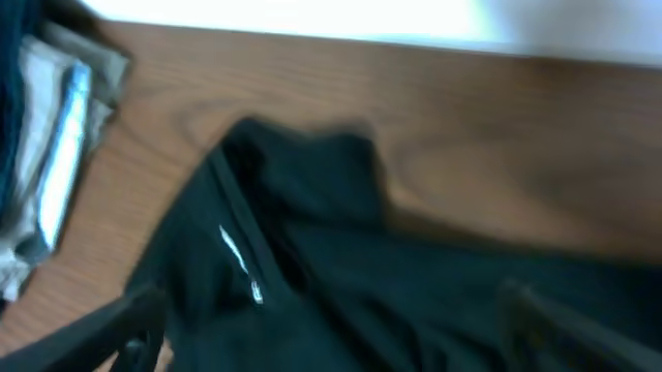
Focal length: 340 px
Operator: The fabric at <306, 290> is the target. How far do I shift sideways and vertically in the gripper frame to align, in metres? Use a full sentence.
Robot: The gripper should go 0.017 metres to the left and 0.109 metres down.
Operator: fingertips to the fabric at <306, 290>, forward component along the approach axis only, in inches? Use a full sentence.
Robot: Depth-wise, along the approach, the fabric at <306, 290> lies in front of the fingers by 5.0 inches.
